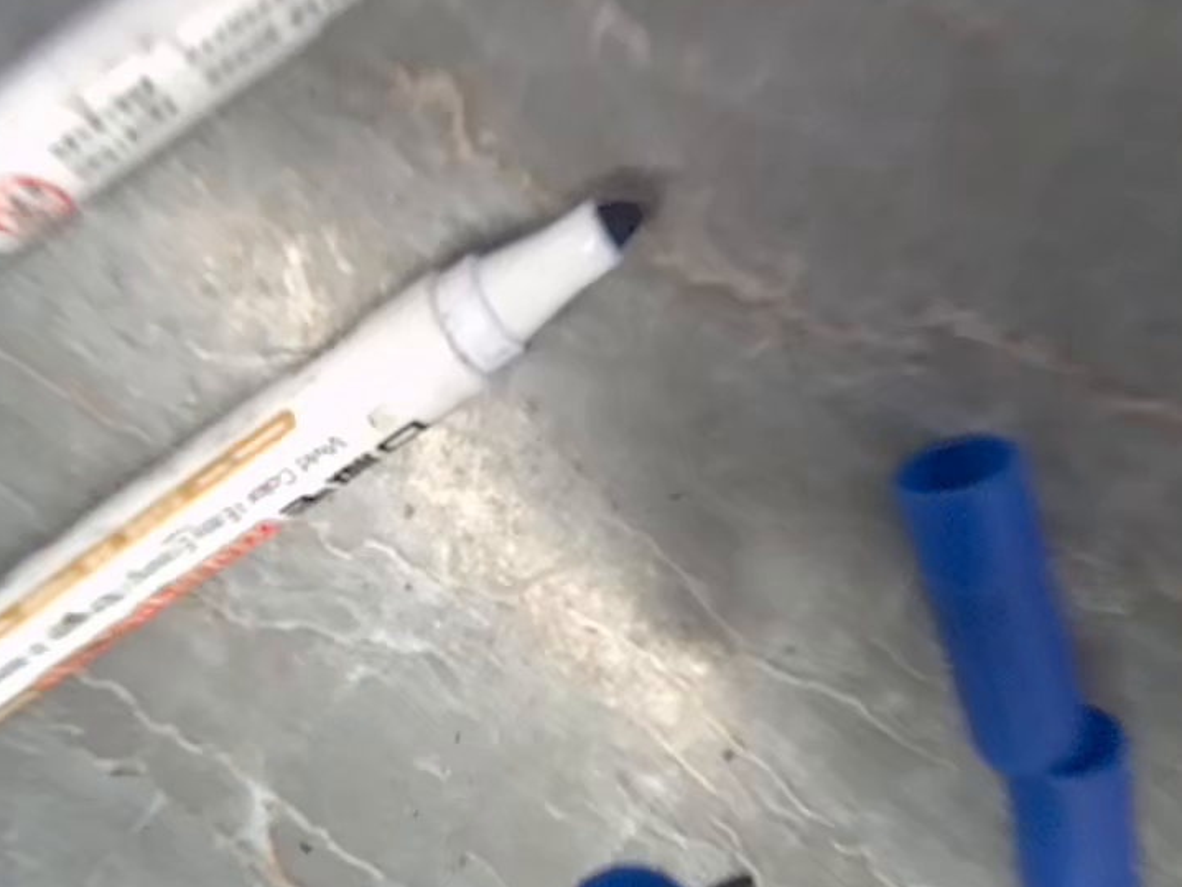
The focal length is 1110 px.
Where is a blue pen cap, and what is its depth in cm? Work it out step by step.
Pixel: (965, 501)
Opposite edges: (937, 623), (1053, 589)
Apparent size = √((1053 − 937)² + (623 − 589)²) = 121 px
Physical size ≈ 1.3 cm
Depth = focal length × physical size ÷ apparent size = 1110 × 1.3 ÷ 121 = 11.9 cm
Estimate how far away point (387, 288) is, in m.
0.129
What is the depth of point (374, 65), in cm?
12.2
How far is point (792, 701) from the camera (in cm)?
13.8
